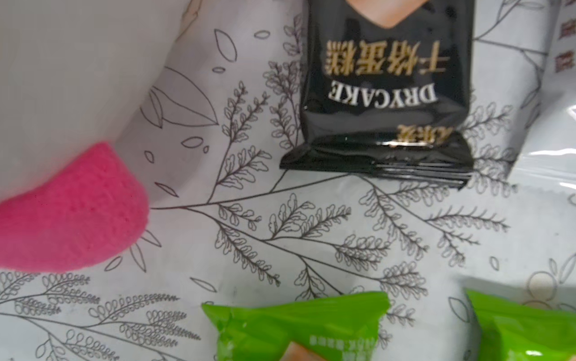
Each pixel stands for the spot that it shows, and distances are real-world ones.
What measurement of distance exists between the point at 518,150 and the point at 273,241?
0.254ft

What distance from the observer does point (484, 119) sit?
3.62 inches

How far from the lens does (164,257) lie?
0.093m

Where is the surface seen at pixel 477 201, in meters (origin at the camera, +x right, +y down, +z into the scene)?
(0.058, 0.006, 0.092)

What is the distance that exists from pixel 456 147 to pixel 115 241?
87mm

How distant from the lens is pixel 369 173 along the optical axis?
0.281 ft

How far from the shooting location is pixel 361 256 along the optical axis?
0.093 metres

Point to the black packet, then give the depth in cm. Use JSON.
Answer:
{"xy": [385, 58], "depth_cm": 8.1}

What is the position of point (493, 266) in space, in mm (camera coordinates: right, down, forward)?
(64, 25, 93)

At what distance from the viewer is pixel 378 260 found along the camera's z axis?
93 millimetres

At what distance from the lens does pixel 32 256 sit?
0.198ft

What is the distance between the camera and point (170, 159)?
0.093 meters

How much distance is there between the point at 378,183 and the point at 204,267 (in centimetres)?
5.9

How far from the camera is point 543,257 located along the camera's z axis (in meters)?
0.093

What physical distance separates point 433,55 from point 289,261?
6.6cm
